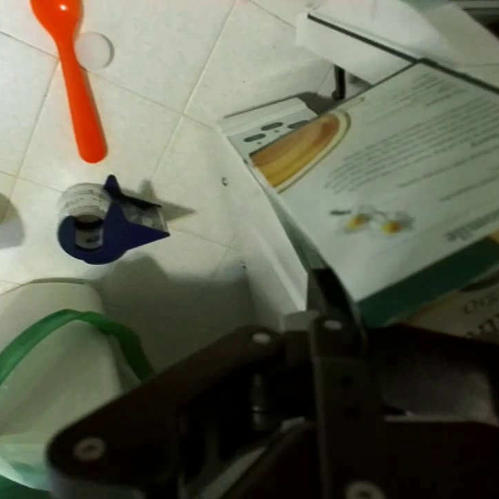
The small white disc has a width of 0.03 m.
Relative to the camera, the small white disc sits at a depth of 0.40 m.
